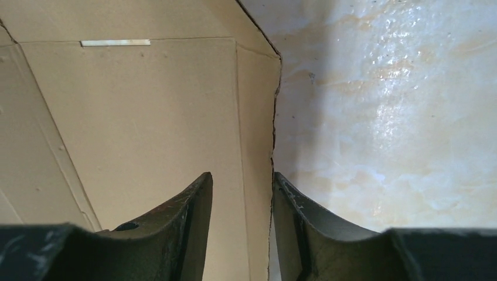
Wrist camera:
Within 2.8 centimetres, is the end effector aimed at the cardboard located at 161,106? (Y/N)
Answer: N
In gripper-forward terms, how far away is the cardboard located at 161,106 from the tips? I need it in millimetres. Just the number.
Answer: 62
